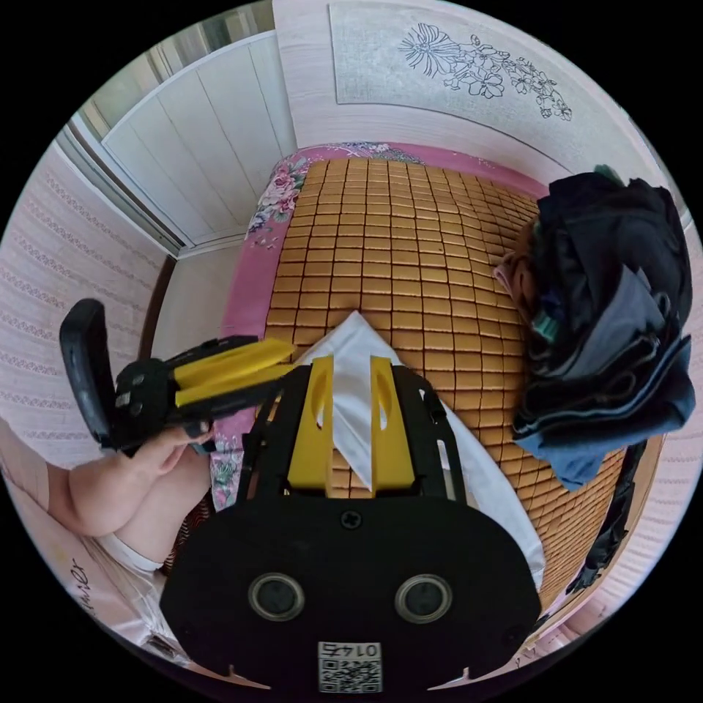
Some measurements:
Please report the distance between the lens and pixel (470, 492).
About 22.2cm
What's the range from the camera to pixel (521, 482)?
About 21.6cm
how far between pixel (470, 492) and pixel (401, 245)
About 37.4cm
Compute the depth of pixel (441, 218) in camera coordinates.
About 29.5cm
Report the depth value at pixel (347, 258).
About 28.4cm
